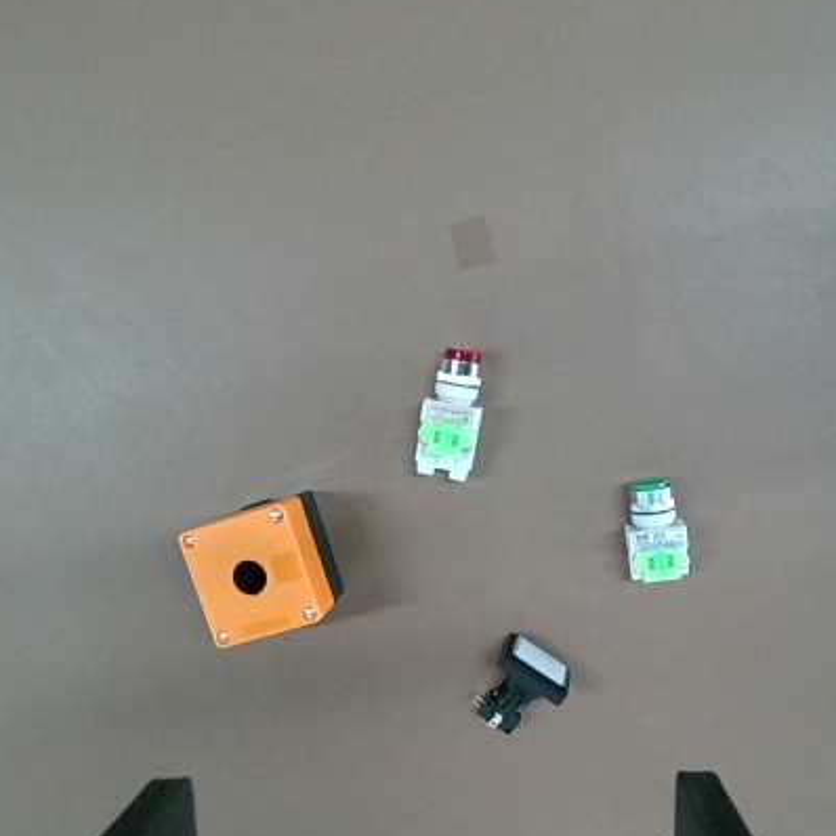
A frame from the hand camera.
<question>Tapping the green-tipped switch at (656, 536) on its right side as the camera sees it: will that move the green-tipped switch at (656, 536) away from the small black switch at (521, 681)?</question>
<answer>No</answer>
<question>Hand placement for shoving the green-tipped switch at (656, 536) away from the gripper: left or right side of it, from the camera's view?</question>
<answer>Left</answer>
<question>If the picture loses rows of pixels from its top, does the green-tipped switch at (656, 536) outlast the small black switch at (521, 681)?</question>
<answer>No</answer>
